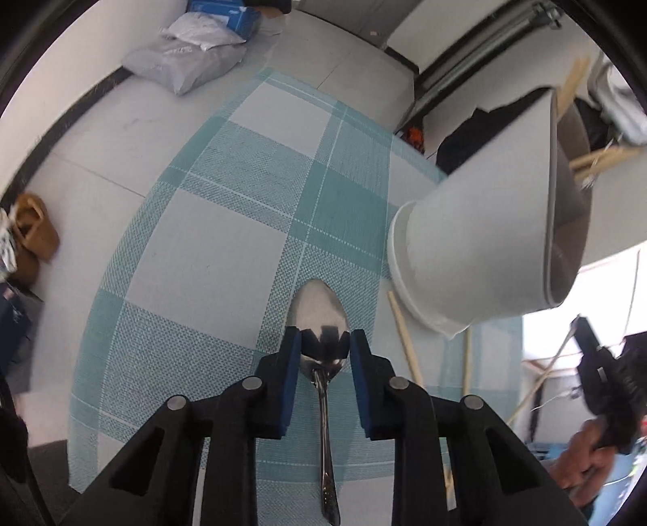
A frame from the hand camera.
Estimate the true distance between point (326, 126) and point (235, 272).
Just about 13.9 centimetres.

the depth at point (235, 272)?
About 11.5 centimetres from the camera.

Depth reading at point (433, 229)?
That's 14.7 centimetres.

Point (421, 158) or point (438, 240), which one's closer?
It's point (438, 240).

What's the depth of point (333, 378) in this frame?
That's 12.3 centimetres.

I'd like the distance from the camera to point (410, 166).
Close to 20.8 centimetres.

